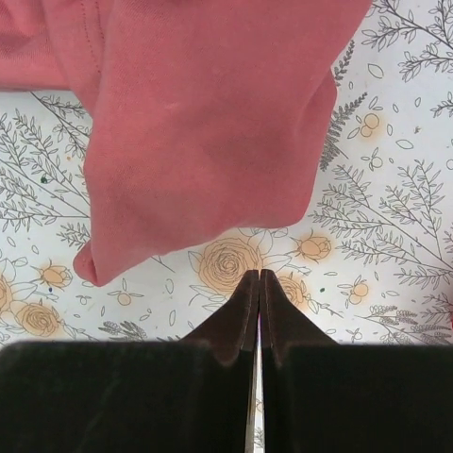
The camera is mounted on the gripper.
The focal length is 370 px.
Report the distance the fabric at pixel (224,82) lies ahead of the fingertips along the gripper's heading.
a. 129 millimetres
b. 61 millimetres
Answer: b.
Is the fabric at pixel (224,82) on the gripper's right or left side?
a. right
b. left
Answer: b.
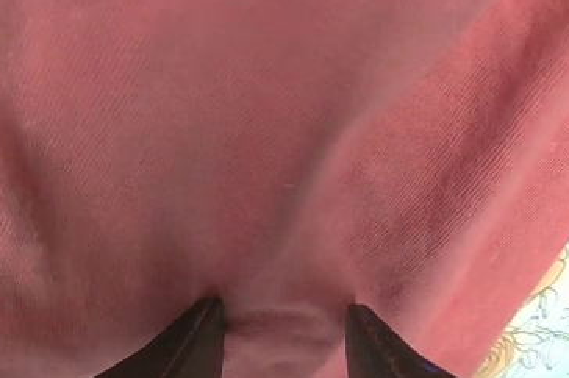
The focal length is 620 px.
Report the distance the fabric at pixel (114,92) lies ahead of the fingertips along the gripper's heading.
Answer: 7 millimetres
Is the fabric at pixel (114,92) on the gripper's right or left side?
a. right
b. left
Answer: b.
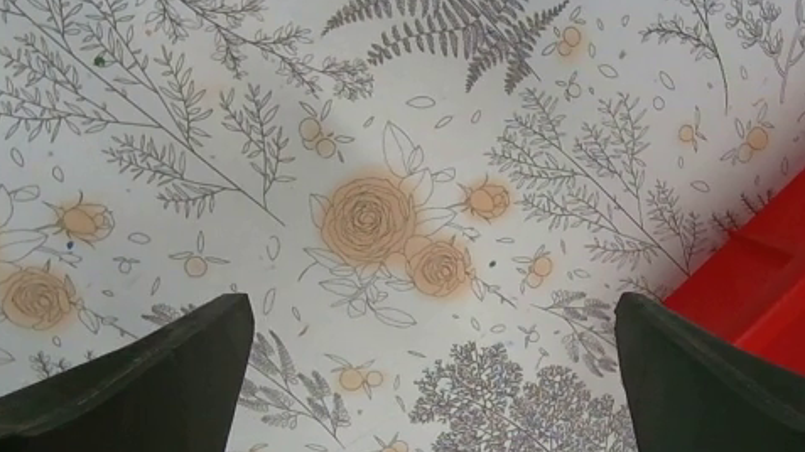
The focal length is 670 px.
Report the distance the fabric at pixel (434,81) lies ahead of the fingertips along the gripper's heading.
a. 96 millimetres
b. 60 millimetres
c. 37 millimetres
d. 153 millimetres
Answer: d.
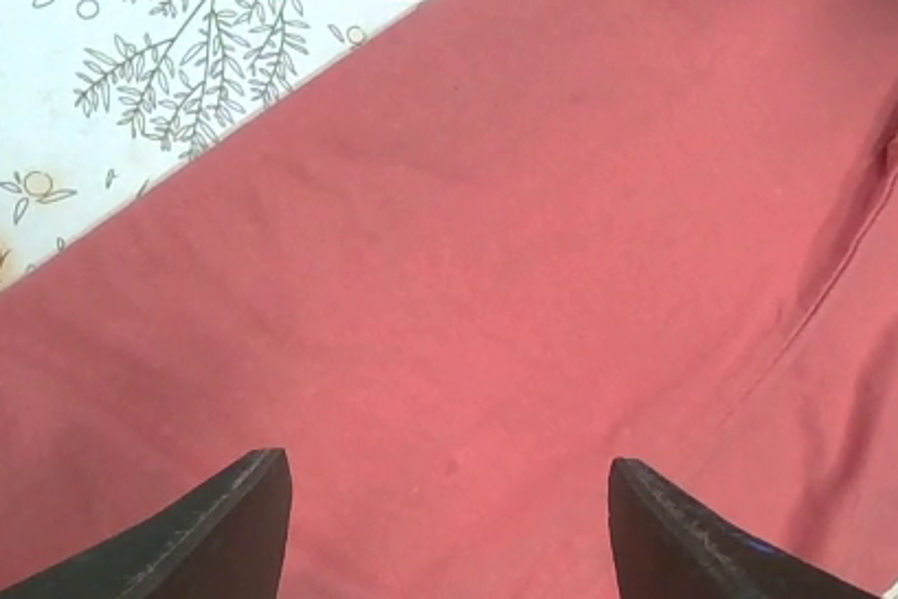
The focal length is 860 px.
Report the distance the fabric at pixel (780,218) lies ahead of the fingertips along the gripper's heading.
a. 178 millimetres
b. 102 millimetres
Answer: a.
